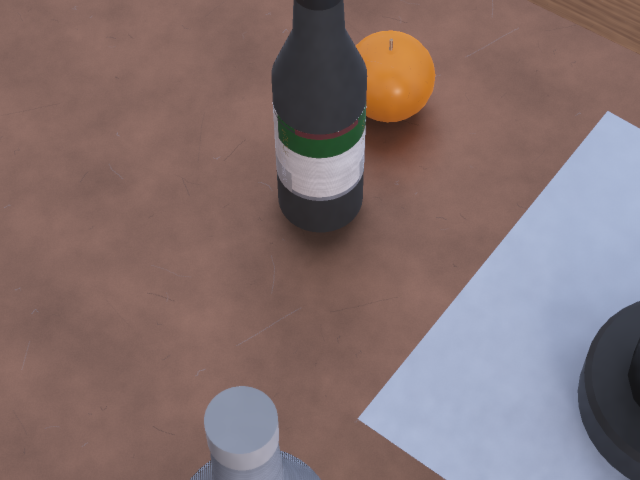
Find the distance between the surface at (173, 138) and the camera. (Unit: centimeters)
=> 100.6 cm
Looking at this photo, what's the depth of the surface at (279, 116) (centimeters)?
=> 87.2 cm
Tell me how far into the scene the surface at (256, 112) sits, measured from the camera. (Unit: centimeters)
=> 101.8 cm
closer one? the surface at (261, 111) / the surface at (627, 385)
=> the surface at (627, 385)
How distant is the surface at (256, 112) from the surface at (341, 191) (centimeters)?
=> 12.7 cm
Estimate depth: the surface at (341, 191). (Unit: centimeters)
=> 92.5 cm
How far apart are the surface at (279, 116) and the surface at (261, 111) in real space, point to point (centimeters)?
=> 14.9 cm
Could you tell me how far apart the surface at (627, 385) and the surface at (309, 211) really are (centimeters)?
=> 24.2 cm
